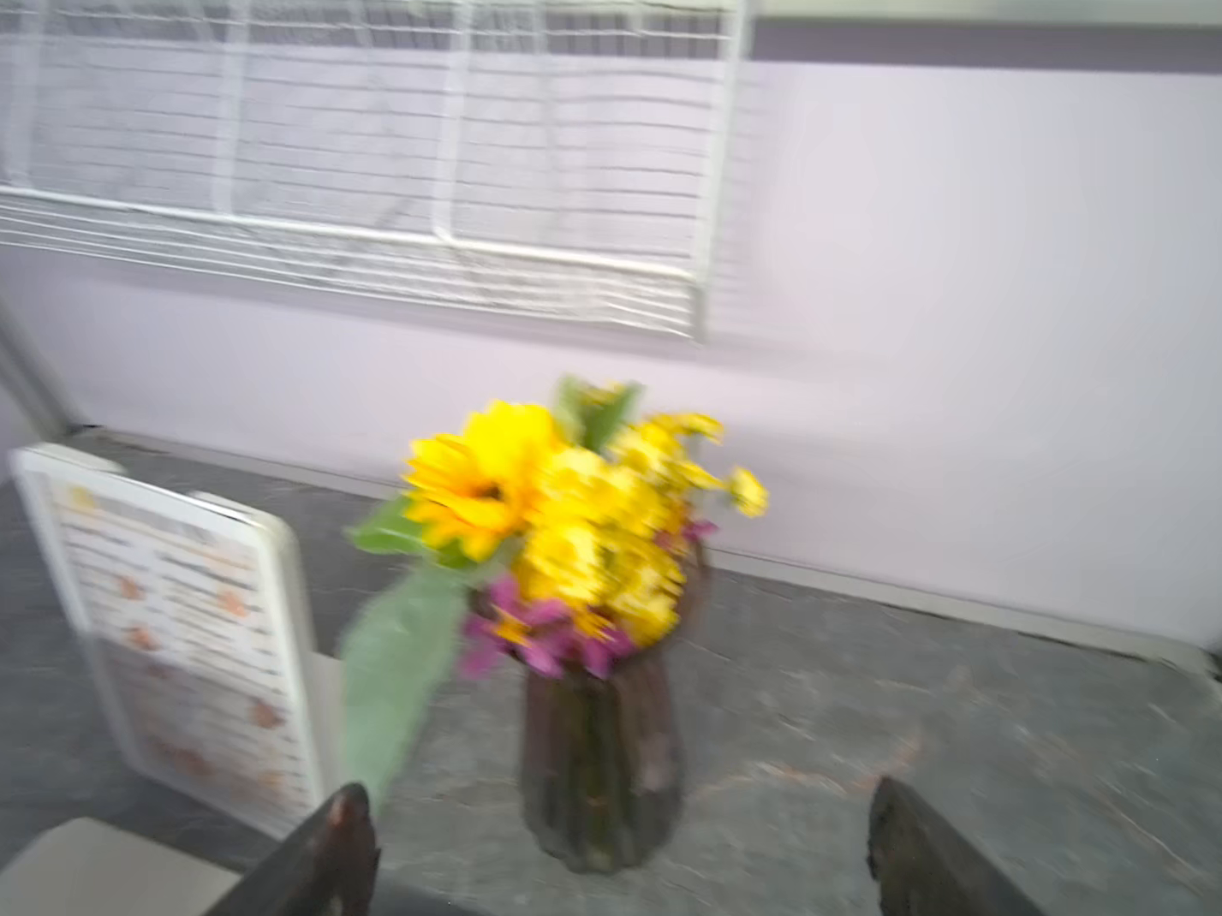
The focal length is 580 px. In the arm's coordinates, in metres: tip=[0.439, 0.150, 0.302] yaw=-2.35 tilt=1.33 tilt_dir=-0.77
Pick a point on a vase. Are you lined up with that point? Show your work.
Vase: at (599, 758)
Spot straight below the gripper: below the picture
Offset right in the picture ~ -0.012 m
Offset up in the picture ~ 0.095 m
Picture right, in the arm's axes = (cos(yaw), sin(yaw)) = (cos(-2.35), sin(-2.35)) = (-0.703, -0.711)
Picture up, in the arm's axes = (-sin(yaw), cos(yaw)) = (0.711, -0.703)
Move = offset right * picture right + offset up * picture up = -0.012 * (-0.703, -0.711) + 0.095 * (0.711, -0.703) = (0.076, -0.058) m
Target = tip + move = (0.439, 0.150) + (0.076, -0.058) = (0.515, 0.092) m
Distance to move = sqrt(0.076**2 + (-0.058)**2) = 0.096 m
Lined up (within 0.02 m)? 0.096 >= 0.02, so no
